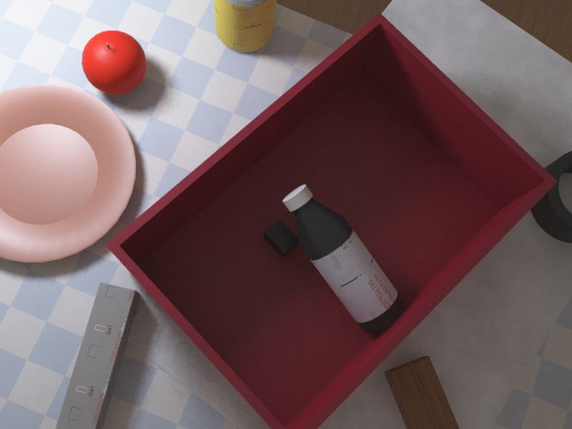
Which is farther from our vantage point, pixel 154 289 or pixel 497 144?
pixel 497 144

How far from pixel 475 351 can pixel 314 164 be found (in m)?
0.286

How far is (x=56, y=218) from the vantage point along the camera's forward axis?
2.388 ft

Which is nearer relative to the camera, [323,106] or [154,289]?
[154,289]

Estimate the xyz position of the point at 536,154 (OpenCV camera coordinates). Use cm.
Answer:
(31.3, -7.5, 79.7)

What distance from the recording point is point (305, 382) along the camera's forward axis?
704mm

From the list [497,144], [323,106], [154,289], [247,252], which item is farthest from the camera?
[323,106]

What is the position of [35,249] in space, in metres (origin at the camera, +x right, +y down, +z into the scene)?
(-0.278, 0.039, 0.707)

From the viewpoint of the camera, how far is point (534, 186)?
0.680m

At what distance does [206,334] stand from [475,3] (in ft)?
1.808

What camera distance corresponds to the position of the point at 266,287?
28.60 inches

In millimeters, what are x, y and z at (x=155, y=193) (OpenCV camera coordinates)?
(-153, -25, 748)

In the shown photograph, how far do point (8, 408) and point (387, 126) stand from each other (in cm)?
53.7

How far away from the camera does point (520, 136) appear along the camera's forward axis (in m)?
0.801

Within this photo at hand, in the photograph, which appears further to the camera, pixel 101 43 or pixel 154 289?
pixel 101 43

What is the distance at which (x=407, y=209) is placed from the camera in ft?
2.503

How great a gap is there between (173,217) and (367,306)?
8.88 inches

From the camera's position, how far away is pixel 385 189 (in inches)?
30.19

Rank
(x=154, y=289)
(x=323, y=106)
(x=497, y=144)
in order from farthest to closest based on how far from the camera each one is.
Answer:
(x=323, y=106), (x=497, y=144), (x=154, y=289)

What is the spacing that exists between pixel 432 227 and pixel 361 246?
13.1 centimetres

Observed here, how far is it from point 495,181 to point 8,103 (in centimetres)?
57.4

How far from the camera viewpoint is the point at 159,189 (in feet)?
2.459

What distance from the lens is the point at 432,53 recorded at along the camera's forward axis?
82.1cm
